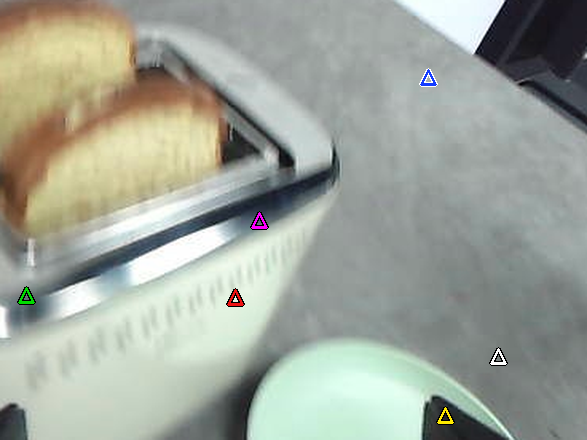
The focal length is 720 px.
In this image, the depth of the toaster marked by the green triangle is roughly 24.6 centimeters.
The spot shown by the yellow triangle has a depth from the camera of 11.2 centimeters.
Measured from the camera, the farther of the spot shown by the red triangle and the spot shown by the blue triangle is the spot shown by the blue triangle.
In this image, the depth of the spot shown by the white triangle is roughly 61.3 centimeters.
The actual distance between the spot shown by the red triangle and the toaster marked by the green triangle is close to 13.2 centimeters.
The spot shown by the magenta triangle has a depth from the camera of 33.1 centimeters.
